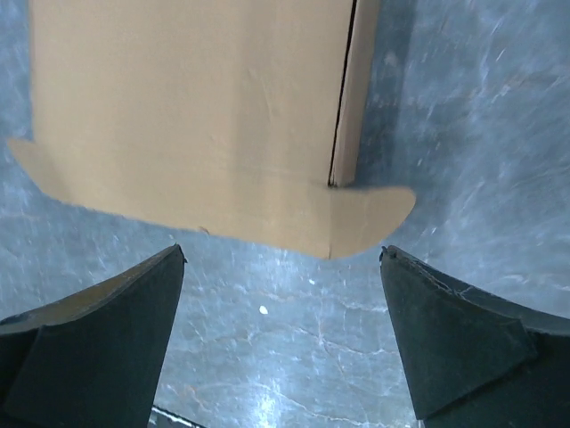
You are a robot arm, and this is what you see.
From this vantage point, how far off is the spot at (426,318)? 10.2 centimetres.
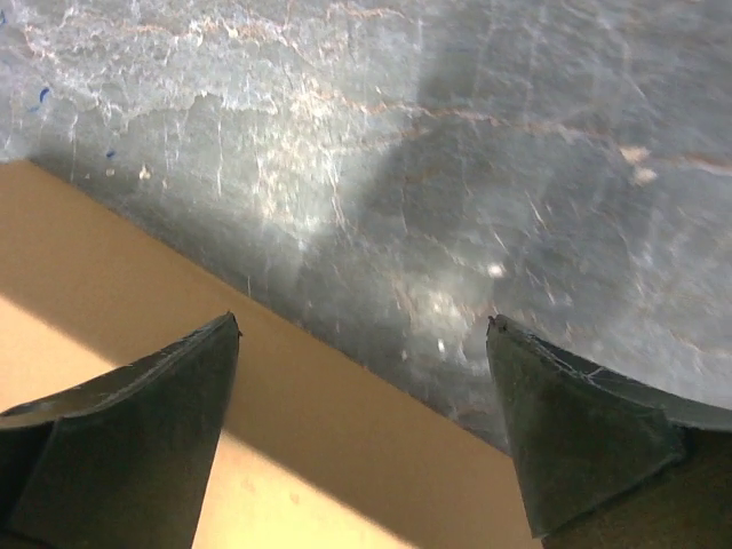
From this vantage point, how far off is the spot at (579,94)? 12.6 centimetres.
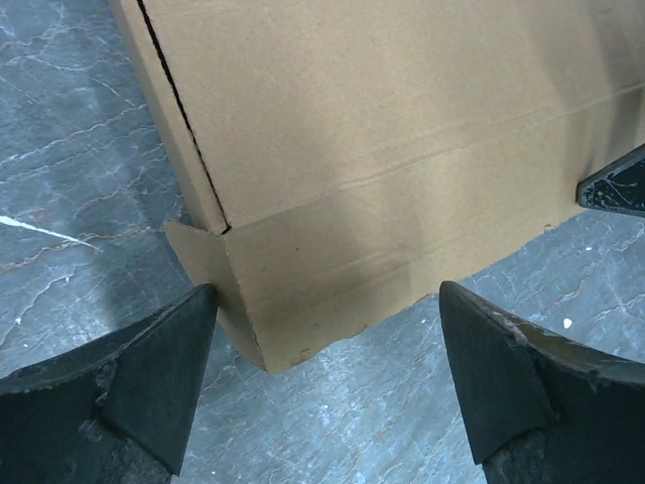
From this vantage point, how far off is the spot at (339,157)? 13.6 centimetres.
